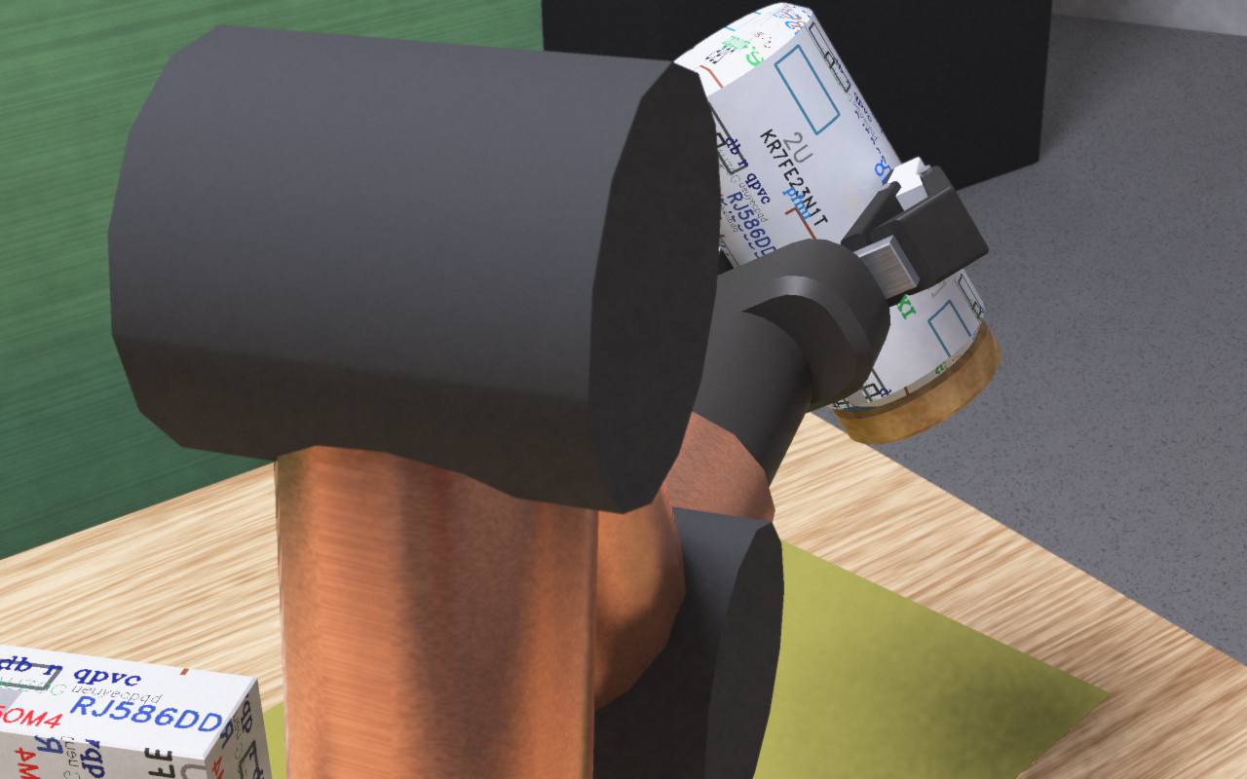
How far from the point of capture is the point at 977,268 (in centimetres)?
280.2

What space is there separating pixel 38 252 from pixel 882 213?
58.7 centimetres

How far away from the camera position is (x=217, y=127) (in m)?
0.309

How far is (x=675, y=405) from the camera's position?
342mm

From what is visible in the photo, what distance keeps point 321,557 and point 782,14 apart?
359 millimetres

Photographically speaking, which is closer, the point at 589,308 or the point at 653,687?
the point at 589,308

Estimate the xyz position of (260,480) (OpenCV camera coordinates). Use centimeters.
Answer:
(-19.1, 4.8, 100.3)

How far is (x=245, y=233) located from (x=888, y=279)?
0.325 meters

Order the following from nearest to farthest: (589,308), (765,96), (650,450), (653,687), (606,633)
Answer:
(589,308) < (650,450) < (606,633) < (653,687) < (765,96)

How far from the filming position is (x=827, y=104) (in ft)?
2.068

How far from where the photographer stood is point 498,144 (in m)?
0.296

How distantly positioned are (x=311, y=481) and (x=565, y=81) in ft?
0.267

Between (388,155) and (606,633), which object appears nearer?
(388,155)

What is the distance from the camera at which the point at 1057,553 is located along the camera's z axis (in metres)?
2.142

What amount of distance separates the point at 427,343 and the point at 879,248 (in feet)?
1.034

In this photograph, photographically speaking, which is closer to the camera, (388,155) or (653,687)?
(388,155)

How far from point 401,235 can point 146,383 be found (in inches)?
2.24

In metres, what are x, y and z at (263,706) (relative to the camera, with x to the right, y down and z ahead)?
(-0.158, 0.139, 0.835)

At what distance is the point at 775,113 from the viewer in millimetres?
623

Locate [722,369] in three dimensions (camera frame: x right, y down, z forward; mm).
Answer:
(29, -6, 548)

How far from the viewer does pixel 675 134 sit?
0.319 metres

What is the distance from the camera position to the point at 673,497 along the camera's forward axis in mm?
489

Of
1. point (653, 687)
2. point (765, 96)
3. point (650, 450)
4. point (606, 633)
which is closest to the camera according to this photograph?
point (650, 450)
